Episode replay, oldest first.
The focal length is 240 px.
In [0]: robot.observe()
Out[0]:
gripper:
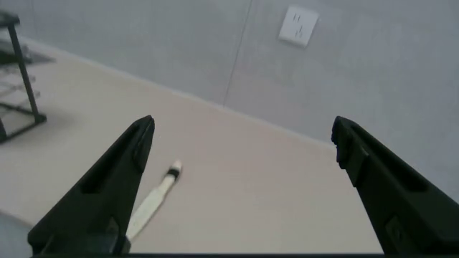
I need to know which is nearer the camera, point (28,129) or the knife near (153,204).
The knife near (153,204).
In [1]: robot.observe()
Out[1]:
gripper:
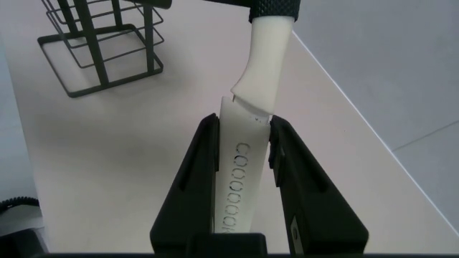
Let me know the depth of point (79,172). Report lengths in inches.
11.2 in.
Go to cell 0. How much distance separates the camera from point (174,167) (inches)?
19.0 in.
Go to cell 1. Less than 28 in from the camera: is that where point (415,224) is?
Yes.
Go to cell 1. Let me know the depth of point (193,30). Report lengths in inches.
18.2 in.
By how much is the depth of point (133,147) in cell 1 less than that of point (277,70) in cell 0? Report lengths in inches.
14.5 in.
